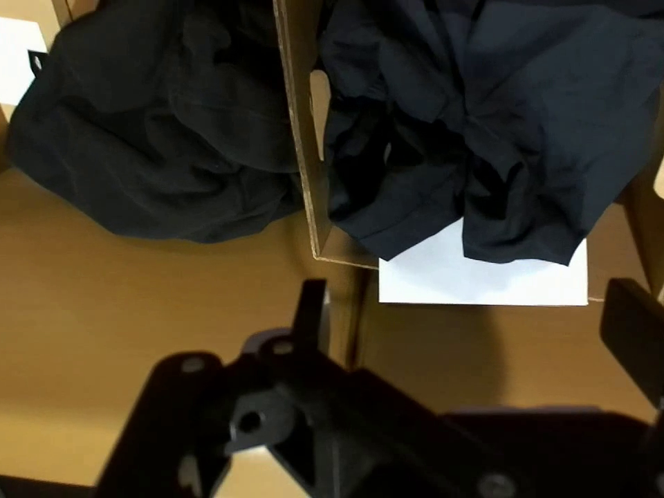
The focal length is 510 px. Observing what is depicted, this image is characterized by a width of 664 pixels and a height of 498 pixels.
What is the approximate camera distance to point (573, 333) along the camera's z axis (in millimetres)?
550

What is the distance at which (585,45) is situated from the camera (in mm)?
408

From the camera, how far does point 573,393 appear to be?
1.641ft

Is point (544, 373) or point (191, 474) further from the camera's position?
point (544, 373)

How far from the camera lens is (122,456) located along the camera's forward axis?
3.38 inches

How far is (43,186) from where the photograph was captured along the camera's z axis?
2.210 ft

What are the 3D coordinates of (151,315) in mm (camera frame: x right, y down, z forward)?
(-202, 75, 591)

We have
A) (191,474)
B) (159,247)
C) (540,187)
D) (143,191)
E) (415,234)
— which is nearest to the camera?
(191,474)

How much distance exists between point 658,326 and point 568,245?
0.41 m

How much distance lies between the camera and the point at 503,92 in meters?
0.43

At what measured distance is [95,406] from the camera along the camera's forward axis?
540mm

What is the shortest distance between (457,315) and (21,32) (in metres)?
0.67

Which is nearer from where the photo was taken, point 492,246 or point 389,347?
point 492,246

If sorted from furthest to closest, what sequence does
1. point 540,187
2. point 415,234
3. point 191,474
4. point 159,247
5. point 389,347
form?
point 159,247 > point 389,347 > point 415,234 > point 540,187 > point 191,474

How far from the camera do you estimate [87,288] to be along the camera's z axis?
61.8 cm

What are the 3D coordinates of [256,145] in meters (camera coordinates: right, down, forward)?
(-0.083, -0.117, 0.582)

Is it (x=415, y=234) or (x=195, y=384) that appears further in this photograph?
(x=415, y=234)

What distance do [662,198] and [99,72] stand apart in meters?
0.66

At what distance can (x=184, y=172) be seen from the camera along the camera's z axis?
1.937ft

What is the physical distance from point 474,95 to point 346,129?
6.12 inches

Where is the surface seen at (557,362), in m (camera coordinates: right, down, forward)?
(0.242, 0.123, 0.527)

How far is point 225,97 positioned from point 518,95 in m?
0.29

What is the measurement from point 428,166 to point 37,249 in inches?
19.40
